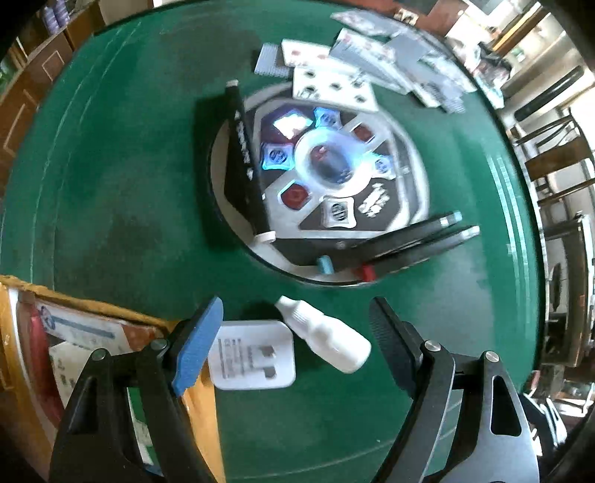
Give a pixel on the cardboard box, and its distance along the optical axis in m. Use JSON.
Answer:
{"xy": [104, 308], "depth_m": 0.089}

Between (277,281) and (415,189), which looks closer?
(277,281)

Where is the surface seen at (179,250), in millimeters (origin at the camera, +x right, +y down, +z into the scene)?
(-80, 5, 143)

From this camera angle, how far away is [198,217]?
150 mm

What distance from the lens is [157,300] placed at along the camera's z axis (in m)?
0.134

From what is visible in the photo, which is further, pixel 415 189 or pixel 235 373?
pixel 415 189

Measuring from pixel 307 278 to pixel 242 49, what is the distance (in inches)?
10.16

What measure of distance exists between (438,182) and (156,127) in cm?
27.4

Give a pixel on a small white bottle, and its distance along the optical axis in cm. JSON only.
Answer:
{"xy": [323, 342], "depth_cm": 12.6}

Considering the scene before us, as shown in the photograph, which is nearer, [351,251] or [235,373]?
[235,373]

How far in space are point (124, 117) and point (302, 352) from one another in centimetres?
26.1

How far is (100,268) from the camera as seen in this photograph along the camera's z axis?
128 mm

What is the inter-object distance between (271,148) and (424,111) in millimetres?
204

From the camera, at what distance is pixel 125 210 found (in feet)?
0.459

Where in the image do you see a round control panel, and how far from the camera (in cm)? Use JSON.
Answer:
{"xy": [319, 178], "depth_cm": 16.9}

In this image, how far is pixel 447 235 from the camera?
0.170 meters

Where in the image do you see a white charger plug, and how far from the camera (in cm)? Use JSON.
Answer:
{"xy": [253, 358], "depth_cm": 11.6}

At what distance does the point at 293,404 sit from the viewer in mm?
137

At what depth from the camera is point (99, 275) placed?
12.7cm

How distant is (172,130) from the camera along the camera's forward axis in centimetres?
15.7

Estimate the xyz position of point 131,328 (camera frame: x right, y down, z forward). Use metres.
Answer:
(-0.087, 0.045, 0.092)
